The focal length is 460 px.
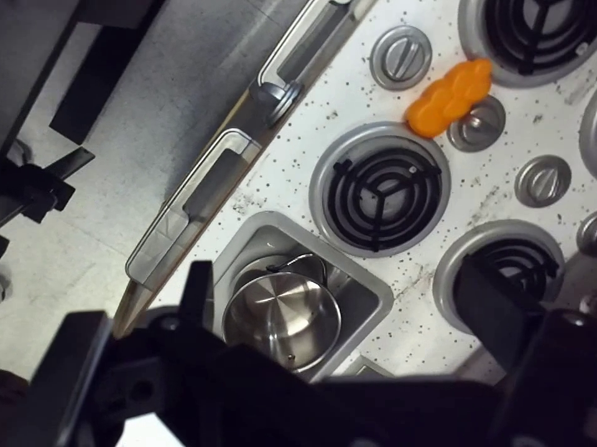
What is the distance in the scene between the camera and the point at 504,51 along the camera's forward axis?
0.413 m

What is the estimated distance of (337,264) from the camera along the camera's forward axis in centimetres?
47.9

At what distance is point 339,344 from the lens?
0.518 metres

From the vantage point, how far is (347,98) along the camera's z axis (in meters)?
0.418

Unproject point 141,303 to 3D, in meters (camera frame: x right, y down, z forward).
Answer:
(-0.206, 0.105, 0.584)

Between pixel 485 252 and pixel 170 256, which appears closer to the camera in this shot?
pixel 485 252

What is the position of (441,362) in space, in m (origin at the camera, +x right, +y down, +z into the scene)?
(0.168, 0.165, 0.552)

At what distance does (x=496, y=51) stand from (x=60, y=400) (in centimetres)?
43.6

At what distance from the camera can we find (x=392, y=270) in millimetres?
497

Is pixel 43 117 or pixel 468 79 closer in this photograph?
pixel 468 79

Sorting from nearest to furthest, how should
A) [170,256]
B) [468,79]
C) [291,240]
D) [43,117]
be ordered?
[468,79] → [291,240] → [170,256] → [43,117]

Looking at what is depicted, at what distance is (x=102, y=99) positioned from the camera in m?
0.912

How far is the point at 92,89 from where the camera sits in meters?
0.901

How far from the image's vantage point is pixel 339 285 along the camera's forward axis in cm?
52.4

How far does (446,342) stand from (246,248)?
26.0 cm

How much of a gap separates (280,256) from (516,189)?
9.79 inches

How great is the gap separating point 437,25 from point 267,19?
0.607 m

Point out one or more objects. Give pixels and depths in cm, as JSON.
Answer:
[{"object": "worktop", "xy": [343, 99], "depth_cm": 41.8}, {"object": "sink", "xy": [362, 302], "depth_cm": 51.0}]
